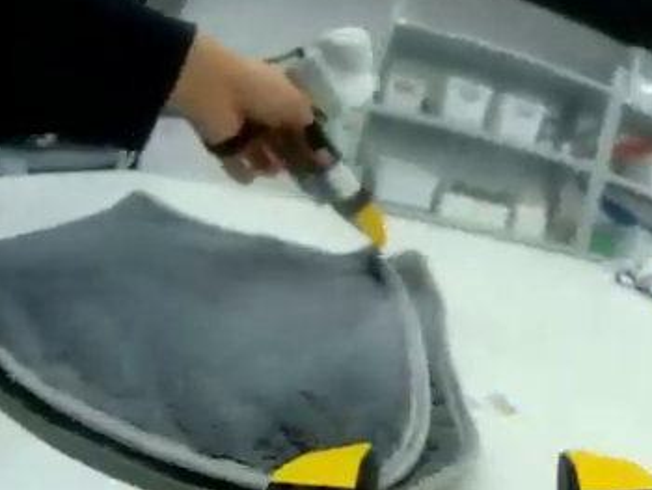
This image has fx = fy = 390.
Which one is closer up, the spot at (496, 351) or the spot at (442, 56)?

spot at (496, 351)

Which one is closer up, the spot at (179, 90) or the spot at (597, 433)?

spot at (597, 433)

Which one is closer up, the spot at (187, 133) or the spot at (168, 79)?

spot at (168, 79)

Estimate how far from the lens the spot at (397, 43) is. Measure in cm. Digits only.

241.0

